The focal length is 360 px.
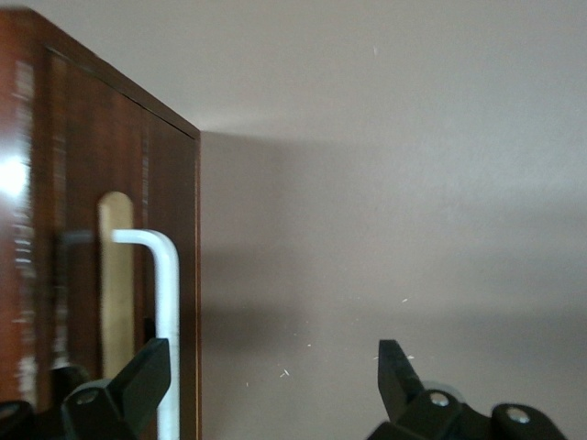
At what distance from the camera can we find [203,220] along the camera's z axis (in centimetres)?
34.6

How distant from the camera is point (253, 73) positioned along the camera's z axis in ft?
1.12

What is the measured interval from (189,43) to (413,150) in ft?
0.79

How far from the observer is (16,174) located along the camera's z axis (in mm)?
136

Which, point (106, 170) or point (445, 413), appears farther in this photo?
point (106, 170)

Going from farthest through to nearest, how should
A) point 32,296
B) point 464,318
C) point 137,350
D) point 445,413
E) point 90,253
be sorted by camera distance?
point 464,318
point 137,350
point 90,253
point 32,296
point 445,413

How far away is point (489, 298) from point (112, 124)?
1.096ft

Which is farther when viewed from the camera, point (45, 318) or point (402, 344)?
point (402, 344)

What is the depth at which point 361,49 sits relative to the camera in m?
0.33

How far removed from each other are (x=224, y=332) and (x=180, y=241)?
0.349ft

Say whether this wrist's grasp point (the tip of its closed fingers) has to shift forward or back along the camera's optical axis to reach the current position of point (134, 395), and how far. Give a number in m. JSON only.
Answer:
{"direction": "back", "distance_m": 0.047}

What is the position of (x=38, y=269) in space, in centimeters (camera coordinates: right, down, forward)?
(-10.4, 1.8, 14.2)

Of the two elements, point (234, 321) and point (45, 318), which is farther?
point (234, 321)

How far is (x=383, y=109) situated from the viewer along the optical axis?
33.2 centimetres

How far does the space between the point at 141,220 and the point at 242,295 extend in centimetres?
14.8

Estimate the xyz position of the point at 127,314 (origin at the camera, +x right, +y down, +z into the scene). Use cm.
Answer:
(-9.2, 5.0, 19.4)

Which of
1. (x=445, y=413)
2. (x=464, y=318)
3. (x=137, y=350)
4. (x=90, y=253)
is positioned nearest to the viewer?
(x=445, y=413)

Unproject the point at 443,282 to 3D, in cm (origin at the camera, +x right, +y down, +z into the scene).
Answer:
(13.7, 5.5, 33.1)

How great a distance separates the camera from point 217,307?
34.7 centimetres

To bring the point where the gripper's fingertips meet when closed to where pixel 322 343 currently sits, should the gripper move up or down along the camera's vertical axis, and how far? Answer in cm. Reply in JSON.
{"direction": "down", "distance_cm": 5.2}

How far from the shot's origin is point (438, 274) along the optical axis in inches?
13.02

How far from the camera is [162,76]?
1.138 feet

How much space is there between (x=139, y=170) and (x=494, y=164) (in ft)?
0.98

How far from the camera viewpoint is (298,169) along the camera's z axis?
339 mm

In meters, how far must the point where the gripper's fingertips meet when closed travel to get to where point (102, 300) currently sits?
0.09

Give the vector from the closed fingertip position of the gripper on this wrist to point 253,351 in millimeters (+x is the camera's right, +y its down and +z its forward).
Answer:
(-31, 62, 181)

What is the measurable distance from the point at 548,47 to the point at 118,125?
36.5 centimetres
